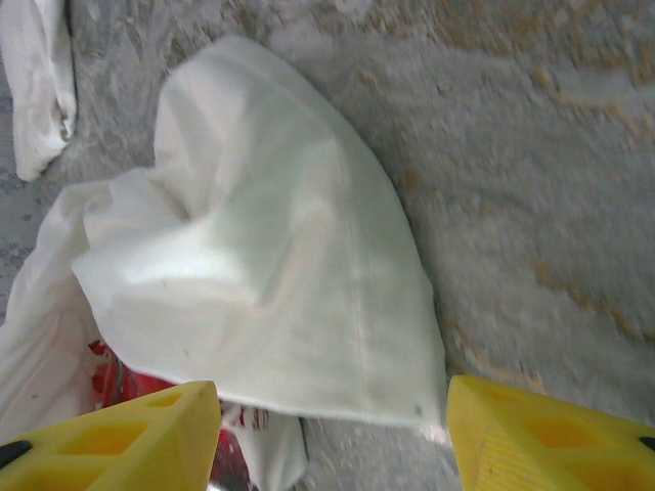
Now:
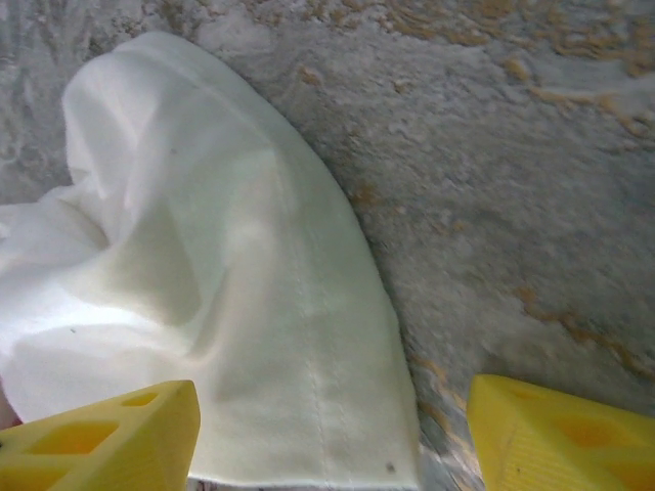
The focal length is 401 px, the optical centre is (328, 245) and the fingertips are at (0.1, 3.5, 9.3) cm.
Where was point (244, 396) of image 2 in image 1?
[300, 340]
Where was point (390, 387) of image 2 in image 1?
[421, 340]
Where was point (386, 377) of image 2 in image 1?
[418, 332]
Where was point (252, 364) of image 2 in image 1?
[308, 314]
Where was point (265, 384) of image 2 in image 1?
[318, 332]
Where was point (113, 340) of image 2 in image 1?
[196, 292]
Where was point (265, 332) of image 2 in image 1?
[321, 288]
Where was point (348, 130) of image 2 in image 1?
[397, 125]
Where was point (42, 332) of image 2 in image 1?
[138, 285]
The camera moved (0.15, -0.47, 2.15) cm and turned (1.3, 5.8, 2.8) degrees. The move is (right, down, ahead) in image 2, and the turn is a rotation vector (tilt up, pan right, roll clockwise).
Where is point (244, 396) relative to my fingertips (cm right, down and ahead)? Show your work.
In image 1: (300, 340)
Lens distortion: small
Corrected for the turn = (300, 340) rotated by (-1.3, -5.8, -2.8) degrees = (264, 353)
Shift in y = 353 − 396 = -43 px
Pixels from centre = 353 − 245 = 108 px
Depth = (focal length × move down − pixels from centre × move ahead) / shift = (401 × (-0.47) − 108 × 2.15) / (-43) = (-188.47 − 232.2) / (-43) = -420.67 / (-43) = 9.8 cm
Right of the camera = (x − centre x) × depth / focal length = (244 − 328) × 9.8 / 401 = -2.1 cm
Down from the camera = (y − centre y) × depth / focal length = (396 − 245) × 9.8 / 401 = 3.7 cm
Offset = (right, down, depth) − fingertips = (-2.1, 3.7, 9.8) − (0.1, 3.5, 9.3) = (-2.2, 0.2, 0.5) cm
If I closed now, would that point be between the fingertips? maybe
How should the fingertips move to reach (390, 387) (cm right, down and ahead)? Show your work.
In image 1: (421, 340)
Lens distortion: small
Corrected for the turn = (421, 340) rotated by (-1.3, -5.8, -2.8) degrees = (384, 344)
Shift in y = 344 − 387 = -43 px
Pixels from centre = 344 − 245 = 99 px
Depth = (focal length × move down − pixels from centre × move ahead) / shift = (401 × (-0.47) − 99 × 2.15) / (-43) = (-188.47 − 212.85) / (-43) = -401.32 / (-43) = 9.3 cm
Right of the camera = (x − centre x) × depth / focal length = (390 − 328) × 9.3 / 401 = 1.4 cm
Down from the camera = (y − centre y) × depth / focal length = (387 − 245) × 9.3 / 401 = 3.3 cm
Offset = (right, down, depth) − fingertips = (1.4, 3.3, 9.3) − (0.1, 3.5, 9.3) = (1.3, -0.2, 0.0) cm
If I closed now, would that point be between the fingertips? yes
